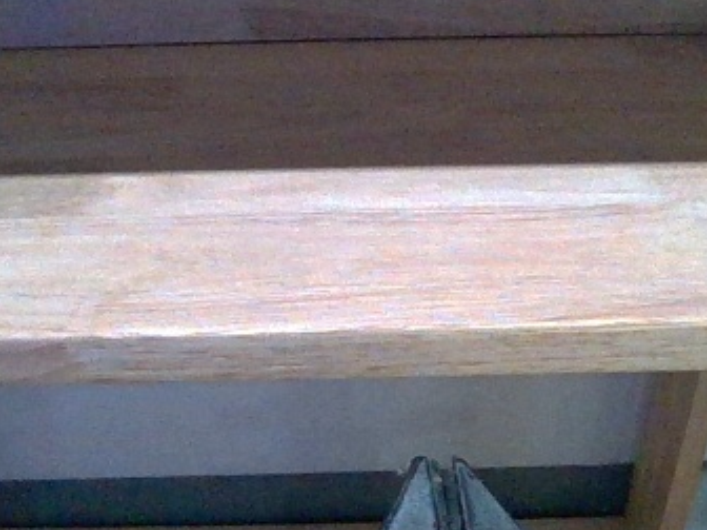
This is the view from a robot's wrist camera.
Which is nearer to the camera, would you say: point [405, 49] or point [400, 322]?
Point [400, 322].
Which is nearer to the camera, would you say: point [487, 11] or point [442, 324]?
Point [442, 324].
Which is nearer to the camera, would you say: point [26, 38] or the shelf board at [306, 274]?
The shelf board at [306, 274].
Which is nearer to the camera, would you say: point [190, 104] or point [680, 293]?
Point [680, 293].
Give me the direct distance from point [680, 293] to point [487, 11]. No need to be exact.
29 cm.
